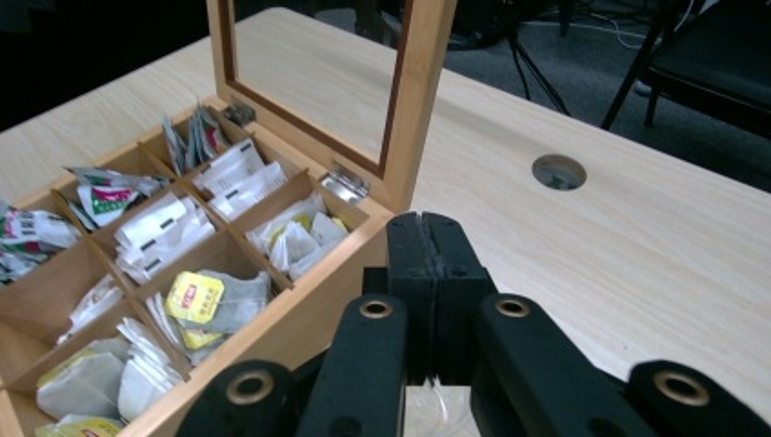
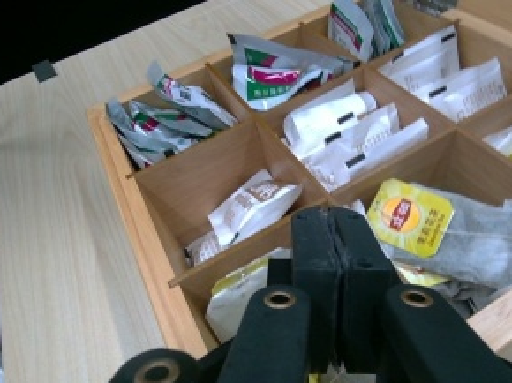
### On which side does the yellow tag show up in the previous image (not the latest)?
Left

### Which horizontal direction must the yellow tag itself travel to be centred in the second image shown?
Left

